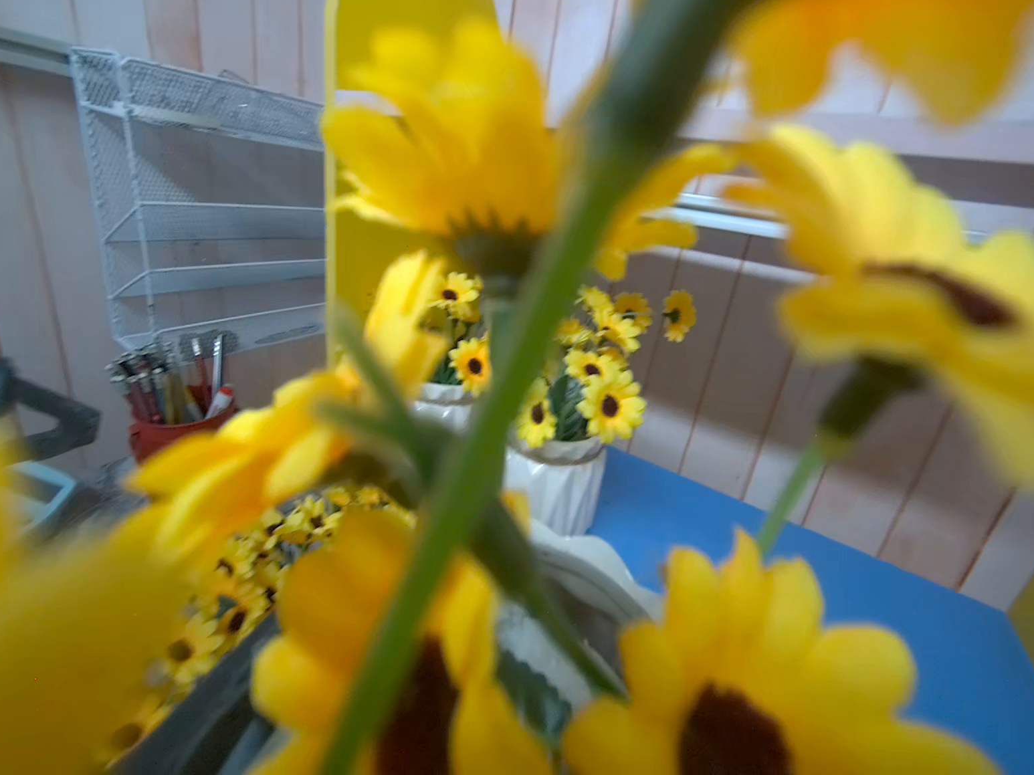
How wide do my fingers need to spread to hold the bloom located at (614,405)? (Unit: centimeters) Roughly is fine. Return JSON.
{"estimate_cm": 3}
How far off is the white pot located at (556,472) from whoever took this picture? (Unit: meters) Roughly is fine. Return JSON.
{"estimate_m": 0.31}
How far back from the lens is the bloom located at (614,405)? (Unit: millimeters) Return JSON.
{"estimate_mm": 252}
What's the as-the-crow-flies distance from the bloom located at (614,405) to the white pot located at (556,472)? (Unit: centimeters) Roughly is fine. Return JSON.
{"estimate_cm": 8}
